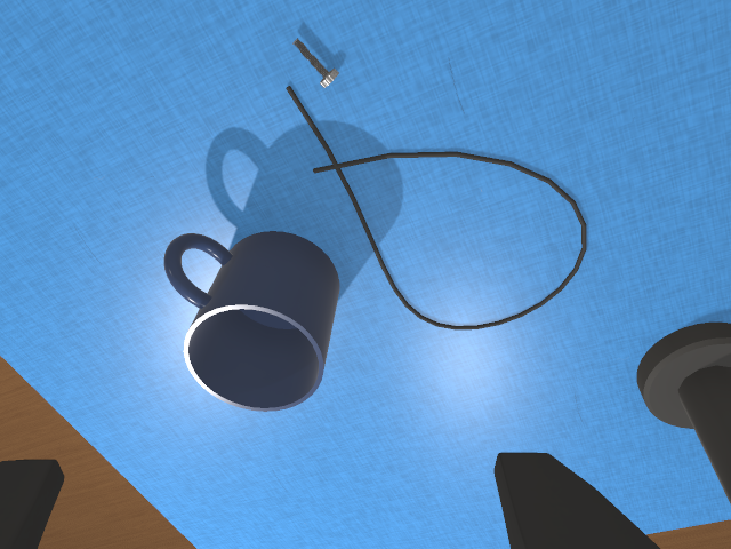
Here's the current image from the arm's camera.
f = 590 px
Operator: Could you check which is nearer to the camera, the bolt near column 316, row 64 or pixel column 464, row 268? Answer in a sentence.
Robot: The bolt near column 316, row 64 is nearer.
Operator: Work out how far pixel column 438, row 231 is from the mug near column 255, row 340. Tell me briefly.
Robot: Around 15.3cm, point to point.
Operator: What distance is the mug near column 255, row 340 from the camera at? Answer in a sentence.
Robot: The mug near column 255, row 340 sits about 42.7cm away.
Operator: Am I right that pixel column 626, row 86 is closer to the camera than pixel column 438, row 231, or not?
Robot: Yes.
